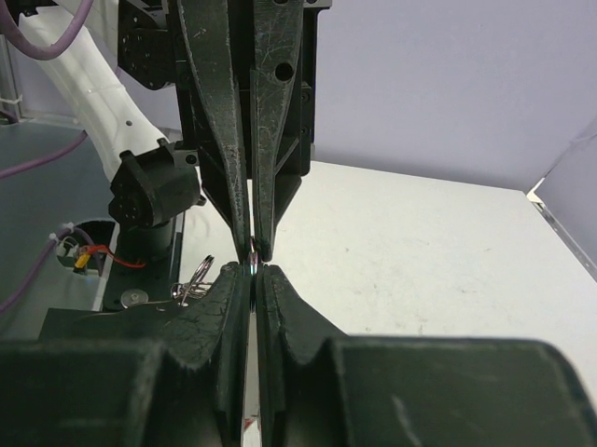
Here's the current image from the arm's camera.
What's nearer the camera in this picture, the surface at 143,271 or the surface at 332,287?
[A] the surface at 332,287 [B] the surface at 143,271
[B] the surface at 143,271
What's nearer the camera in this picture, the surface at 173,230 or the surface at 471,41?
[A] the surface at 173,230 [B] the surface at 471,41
[A] the surface at 173,230
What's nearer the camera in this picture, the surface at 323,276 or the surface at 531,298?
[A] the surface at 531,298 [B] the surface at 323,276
[B] the surface at 323,276
